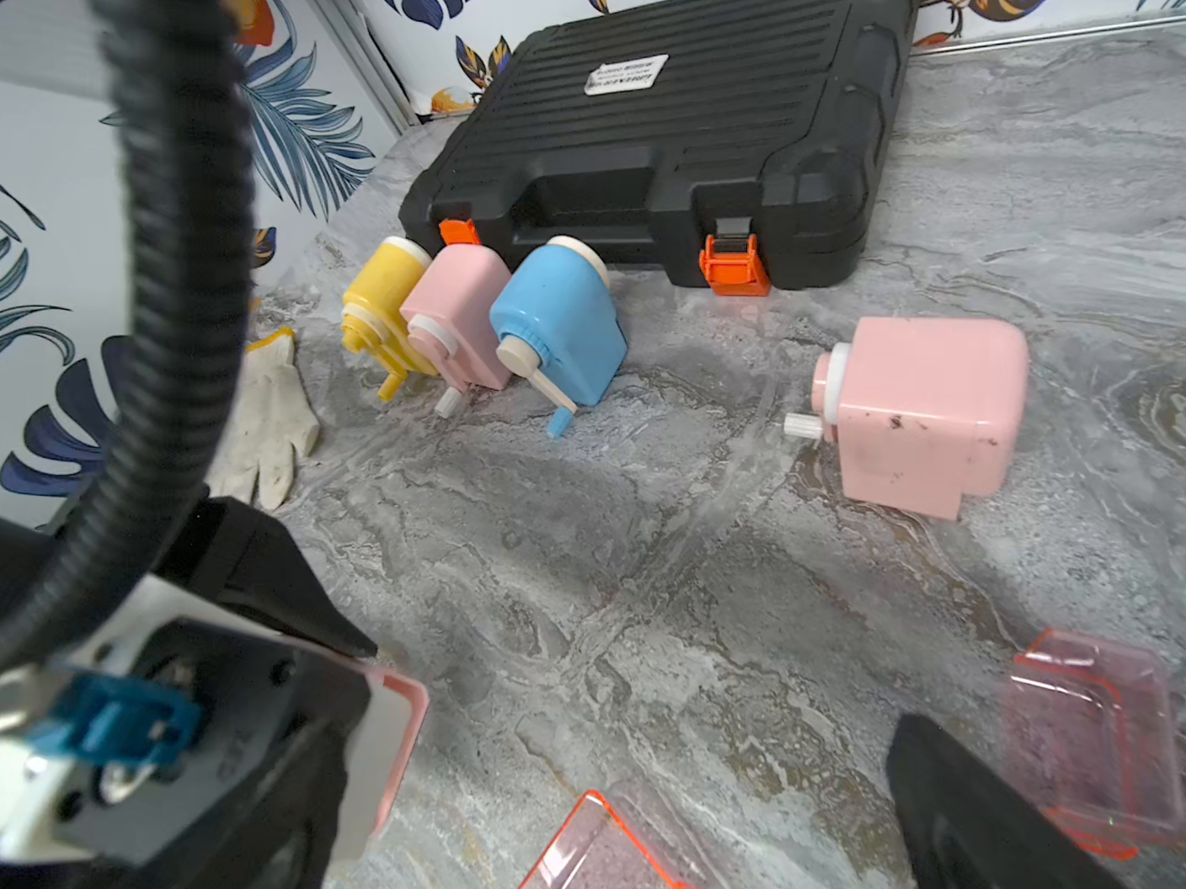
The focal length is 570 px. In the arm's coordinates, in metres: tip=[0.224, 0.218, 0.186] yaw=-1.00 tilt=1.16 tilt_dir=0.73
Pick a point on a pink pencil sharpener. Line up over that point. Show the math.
Pink pencil sharpener: at (919, 392)
Spot straight below the gripper: (769, 845)
Offset right in the image ~ 0.088 m
Offset up in the image ~ 0.130 m
Image right, in the arm's axes = (cos(yaw), sin(yaw)) = (cos(-1.00), sin(-1.00)) = (0.540, -0.841)
Image up, in the arm's axes = (-sin(yaw), cos(yaw)) = (0.841, 0.540)
Move = offset right * image right + offset up * image up = 0.088 * (0.540, -0.841) + 0.130 * (0.841, 0.540) = (0.157, -0.004) m
Target = tip + move = (0.224, 0.218) + (0.157, -0.004) = (0.381, 0.214) m
Distance to move = sqrt(0.157**2 + (-0.004)**2) = 0.157 m
Already lined up (within 0.02 m)? 0.157 >= 0.02, so no
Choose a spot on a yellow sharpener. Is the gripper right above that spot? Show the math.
Yellow sharpener: at (374, 326)
Spot straight below the gripper: (769, 845)
Offset right in the image ~ -0.227 m
Offset up in the image ~ 0.285 m
Image right, in the arm's axes = (cos(yaw), sin(yaw)) = (cos(-1.00), sin(-1.00)) = (0.540, -0.841)
Image up, in the arm's axes = (-sin(yaw), cos(yaw)) = (0.841, 0.540)
Move = offset right * image right + offset up * image up = -0.227 * (0.540, -0.841) + 0.285 * (0.841, 0.540) = (0.117, 0.345) m
Target = tip + move = (0.224, 0.218) + (0.117, 0.345) = (0.341, 0.563) m
Distance to move = sqrt(0.117**2 + 0.345**2) = 0.364 m
Lined up (within 0.02 m)? 0.364 >= 0.02, so no
